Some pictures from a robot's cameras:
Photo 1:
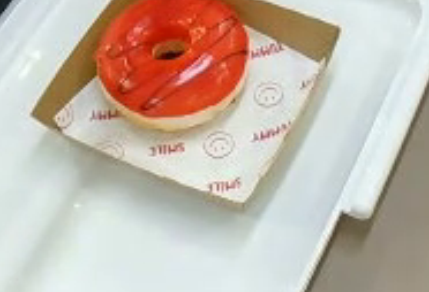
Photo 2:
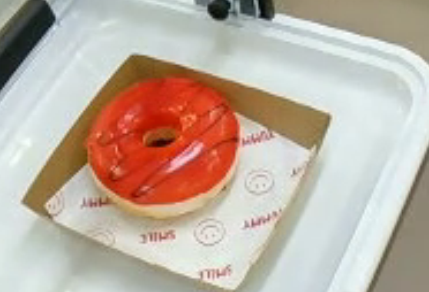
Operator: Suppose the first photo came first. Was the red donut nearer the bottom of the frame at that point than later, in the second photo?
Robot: no
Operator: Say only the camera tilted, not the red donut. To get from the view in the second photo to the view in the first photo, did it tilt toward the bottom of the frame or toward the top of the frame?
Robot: toward the bottom of the frame
